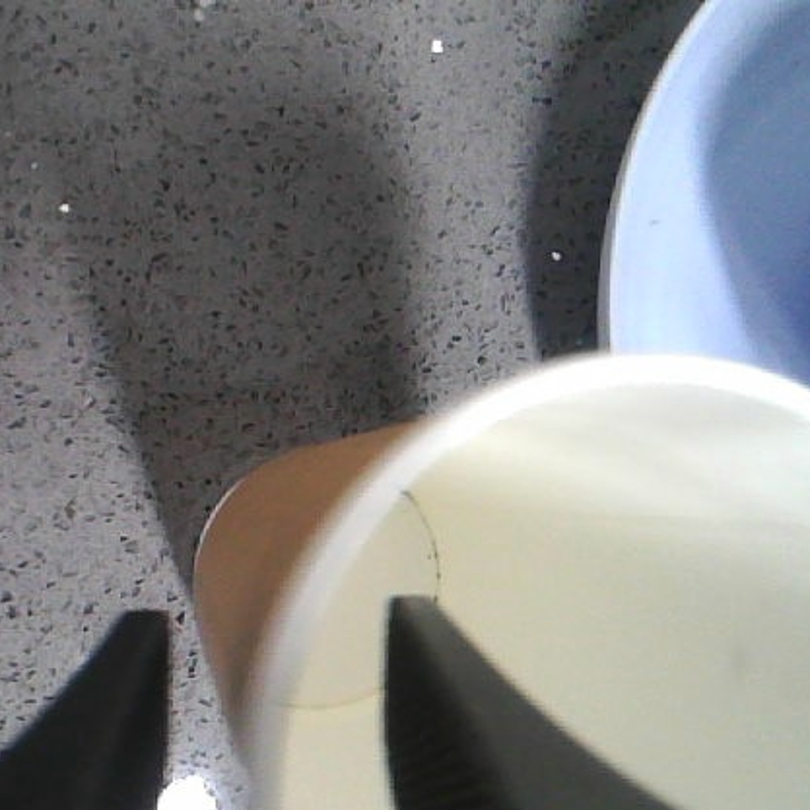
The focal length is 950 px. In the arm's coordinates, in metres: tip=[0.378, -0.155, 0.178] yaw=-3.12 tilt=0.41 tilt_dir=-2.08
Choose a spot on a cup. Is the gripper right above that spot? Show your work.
Cup: at (669, 539)
Spot straight below the gripper: (256, 637)
Error right in the picture ≈ 0.059 m
Error up in the picture ≈ 0.014 m
Picture right, in the arm's axes = (cos(yaw), sin(yaw)) = (cos(-3.12), sin(-3.12)) = (-1.000, -0.022)
Picture up, in the arm's axes = (-sin(yaw), cos(yaw)) = (0.022, -1.000)
Move = error right × picture right + error up × picture up = 0.059 × (-1.000, -0.022) + 0.014 × (0.022, -1.000) = (-0.059, -0.015) m
Target = tip + move = (0.378, -0.155) + (-0.059, -0.015) = (0.319, -0.170) m
Length of the move = √((-0.059)² + (-0.015)²) = 0.061 m
Lined up (within 0.02 m)? 0.061 ≥ 0.02, so no
